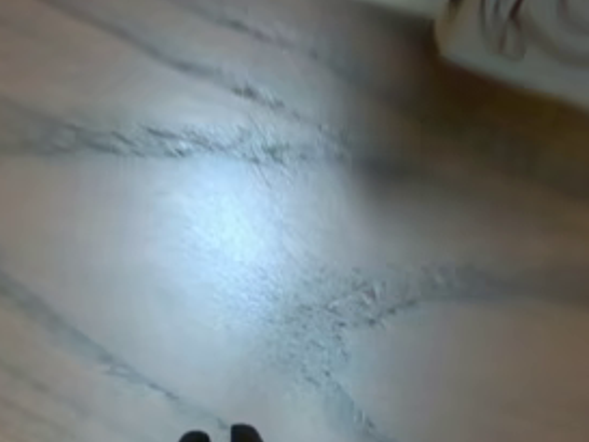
Q: please estimate depth for pixel x=531, y=218
A rough figure will do.
A: 5 inches, roughly.
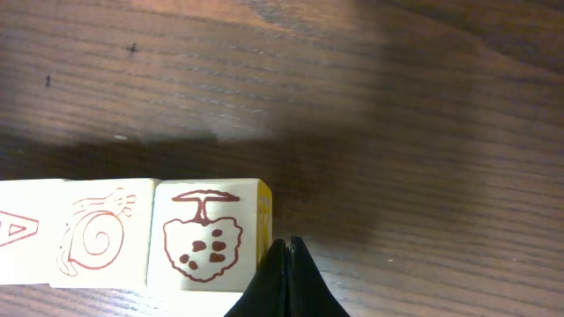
Q: please estimate depth for pixel x=352, y=23
A rough figure will do.
A: 4 inches, roughly.
